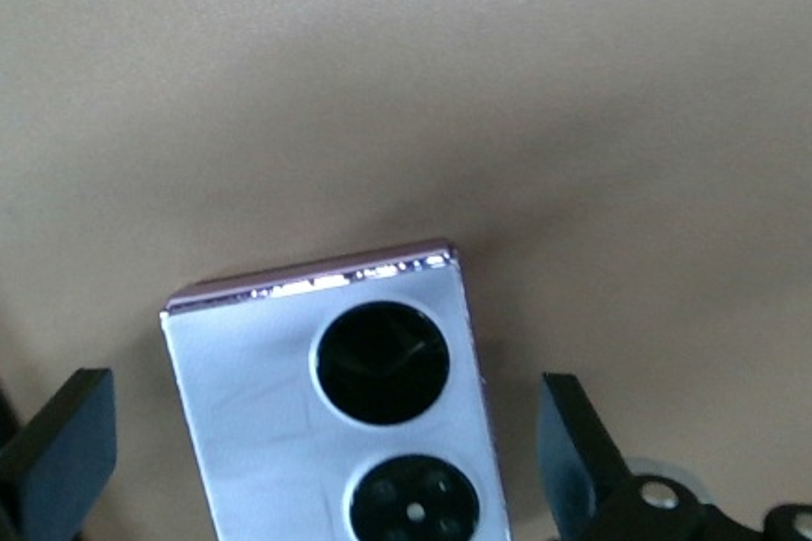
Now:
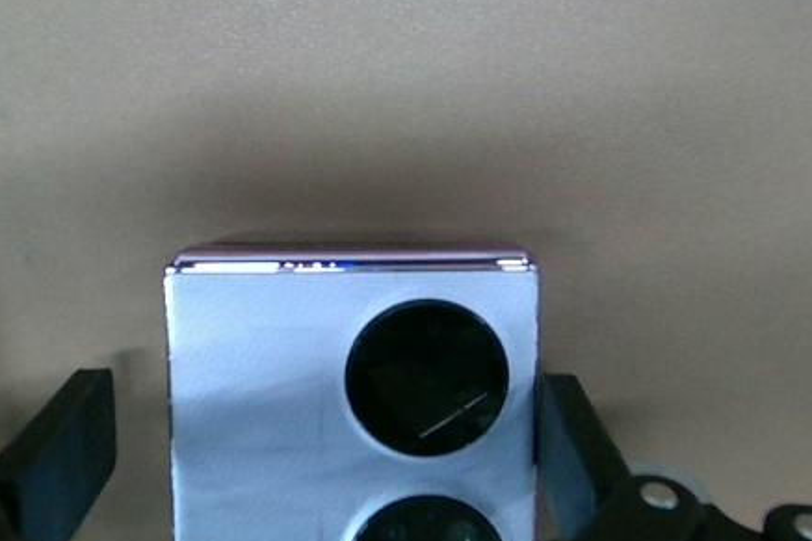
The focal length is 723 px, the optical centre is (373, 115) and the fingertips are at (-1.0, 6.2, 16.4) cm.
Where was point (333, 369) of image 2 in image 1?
[307, 369]
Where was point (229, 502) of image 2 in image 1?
[248, 486]
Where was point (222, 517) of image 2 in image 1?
[245, 498]
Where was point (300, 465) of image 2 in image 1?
[297, 448]
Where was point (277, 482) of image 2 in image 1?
[282, 464]
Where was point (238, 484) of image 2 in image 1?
[252, 470]
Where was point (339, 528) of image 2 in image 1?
[338, 492]
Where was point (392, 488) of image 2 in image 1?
[374, 453]
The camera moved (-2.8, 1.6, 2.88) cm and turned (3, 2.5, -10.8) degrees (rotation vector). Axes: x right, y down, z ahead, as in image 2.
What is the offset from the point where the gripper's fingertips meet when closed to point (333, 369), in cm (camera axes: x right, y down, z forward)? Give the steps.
Match in image 1: (307, 369)
Lens distortion: small
With the camera's turn undone = (307, 369) rotated by (-3, -2.5, 10.8) degrees = (222, 393)
Disparity in x = 222 - 333 = -111 px
Pixels from centre = 222 - 373 = -151 px
Depth = (focal length × move right - pixels from centre × move ahead) / disparity = (723 × (-2.8) - (-151) × 2.88) / (-111) = (-2024.4 - (-434.88)) / (-111) = -1589.52 / (-111) = 14.3 cm
Right of the camera = (x - centre x) × depth / focal length = (333 - 373) × 14.3 / 723 = -0.8 cm
Down from the camera = (y - centre y) × depth / focal length = (369 - 115) × 14.3 / 723 = 5.0 cm
Offset = (right, down, depth) - fingertips = (-0.8, 5.0, 14.3) - (-1.0, 6.2, 16.4) = (0.2, -1.2, -2.1) cm
Between the fingers? maybe
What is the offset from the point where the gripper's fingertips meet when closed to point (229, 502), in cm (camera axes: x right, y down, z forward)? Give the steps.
Match in image 1: (248, 486)
Lens distortion: small
With the camera's turn undone = (248, 486) rotated by (-3, -2.5, 10.8) degrees = (138, 505)
Disparity in x = 138 - 229 = -91 px
Pixels from centre = 138 - 373 = -235 px
Depth = (focal length × move right - pixels from centre × move ahead) / disparity = (723 × (-2.8) - (-235) × 2.88) / (-91) = (-2024.4 - (-676.8)) / (-91) = -1347.6 / (-91) = 14.8 cm
Right of the camera = (x - centre x) × depth / focal length = (229 - 373) × 14.8 / 723 = -2.9 cm
Down from the camera = (y - centre y) × depth / focal length = (502 - 115) × 14.8 / 723 = 7.9 cm
Offset = (right, down, depth) - fingertips = (-2.9, 7.9, 14.8) - (-1.0, 6.2, 16.4) = (-1.9, 1.7, -1.6) cm
Between the fingers? maybe
